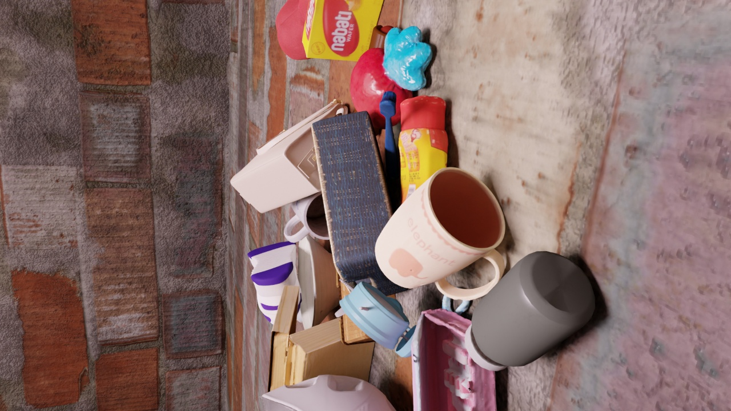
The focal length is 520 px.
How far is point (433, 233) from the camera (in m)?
0.432
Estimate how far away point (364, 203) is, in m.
0.589
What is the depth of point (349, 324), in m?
0.670
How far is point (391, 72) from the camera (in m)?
0.584
